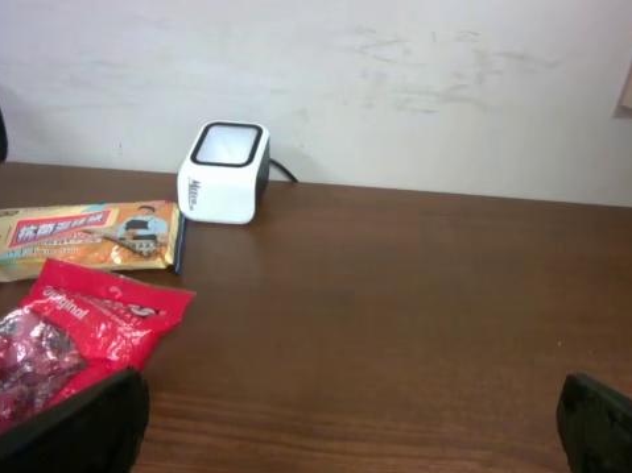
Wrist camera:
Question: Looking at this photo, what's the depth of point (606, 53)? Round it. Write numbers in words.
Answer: Twenty inches.

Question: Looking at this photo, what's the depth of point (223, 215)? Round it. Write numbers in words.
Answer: Twenty inches.

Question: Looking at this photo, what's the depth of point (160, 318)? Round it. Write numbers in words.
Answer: Twelve inches.

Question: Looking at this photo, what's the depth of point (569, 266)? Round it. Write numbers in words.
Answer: Eighteen inches.

